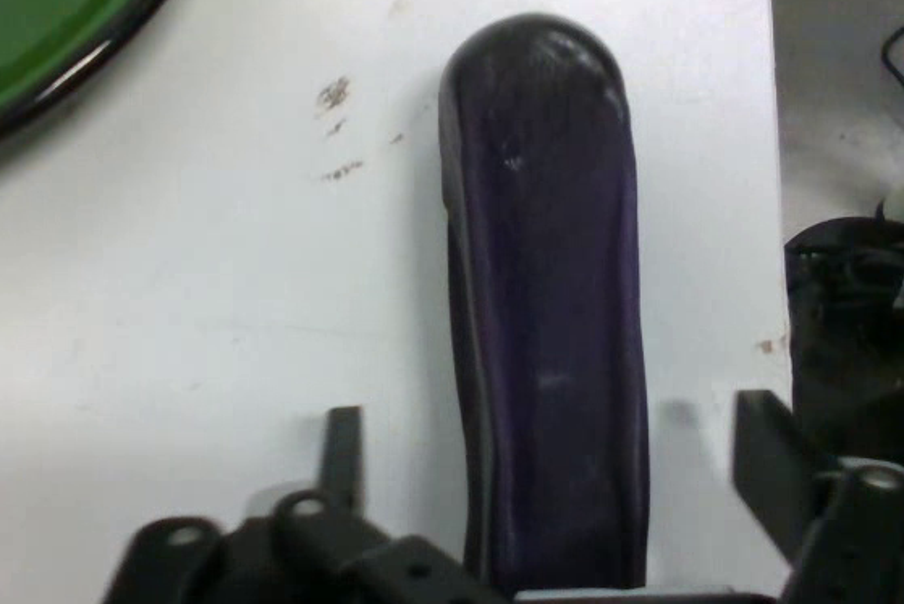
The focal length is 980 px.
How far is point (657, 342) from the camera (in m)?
0.22
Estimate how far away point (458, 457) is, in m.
0.21
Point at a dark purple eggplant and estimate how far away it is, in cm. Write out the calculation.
Location: (550, 292)
Edge pixels: (451, 308), (639, 297)
Apparent size = √((639 - 451)² + (308 - 297)²) = 188 px
True size ≈ 3.9 cm
Distance = focal length × true size / apparent size = 980 × 3.9 / 188 = 20.3 cm
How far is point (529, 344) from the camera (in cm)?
19.4
